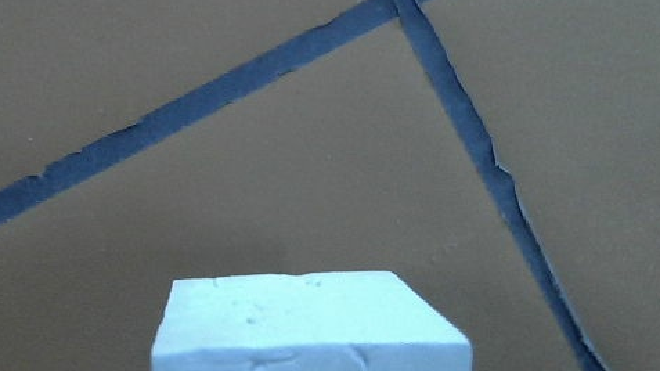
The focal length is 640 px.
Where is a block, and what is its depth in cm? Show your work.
Position in the image: (317, 359)
Opposite edges: (151, 359), (471, 359)
Apparent size = 471 - 151 = 320 px
Actual size ≈ 6.5 cm
Distance from the camera = focal length * actual size / apparent size = 640 * 6.5 / 320 = 13.0 cm
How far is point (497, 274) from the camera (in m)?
0.216
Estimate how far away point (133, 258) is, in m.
0.208
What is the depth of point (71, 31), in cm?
21.0
